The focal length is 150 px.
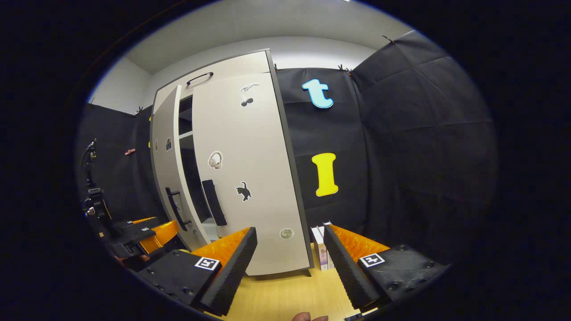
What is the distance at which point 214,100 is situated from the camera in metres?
0.342

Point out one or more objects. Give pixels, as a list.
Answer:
- wooden floor (285,298)

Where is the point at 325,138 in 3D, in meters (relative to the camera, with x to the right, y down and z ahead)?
(0.251, -0.183, 0.862)

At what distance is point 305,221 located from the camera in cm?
38.7

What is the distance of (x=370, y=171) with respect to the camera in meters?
0.873

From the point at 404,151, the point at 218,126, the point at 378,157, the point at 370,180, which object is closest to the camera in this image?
the point at 218,126

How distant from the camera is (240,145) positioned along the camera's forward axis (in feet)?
1.167

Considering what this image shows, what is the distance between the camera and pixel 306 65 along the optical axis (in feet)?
2.770

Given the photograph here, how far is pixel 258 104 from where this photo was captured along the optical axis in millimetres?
355

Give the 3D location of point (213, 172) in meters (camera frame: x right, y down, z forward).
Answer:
(-0.197, 0.026, 0.351)

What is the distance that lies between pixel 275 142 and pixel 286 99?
0.617 meters

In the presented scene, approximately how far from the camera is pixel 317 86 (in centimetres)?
83.7

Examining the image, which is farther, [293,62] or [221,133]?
[293,62]

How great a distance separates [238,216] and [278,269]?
295 mm

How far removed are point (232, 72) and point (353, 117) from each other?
83.7cm

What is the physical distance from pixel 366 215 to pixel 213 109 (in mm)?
1193

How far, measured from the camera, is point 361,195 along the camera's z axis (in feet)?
2.964
